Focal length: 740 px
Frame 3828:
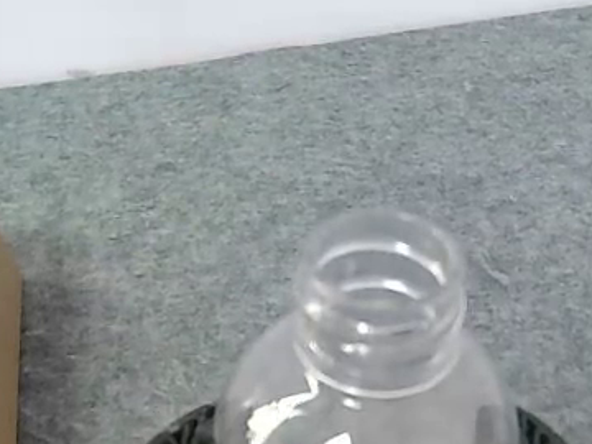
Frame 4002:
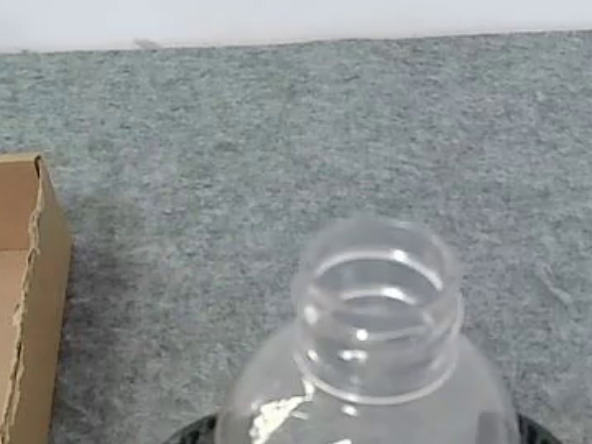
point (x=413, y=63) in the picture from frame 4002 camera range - 15.9 in
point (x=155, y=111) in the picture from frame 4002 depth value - 15.4 in
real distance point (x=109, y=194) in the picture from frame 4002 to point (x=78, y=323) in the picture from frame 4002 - 2.7 in
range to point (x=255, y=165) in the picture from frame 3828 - 18.8 in
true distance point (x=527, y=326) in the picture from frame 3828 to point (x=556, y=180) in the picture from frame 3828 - 4.4 in
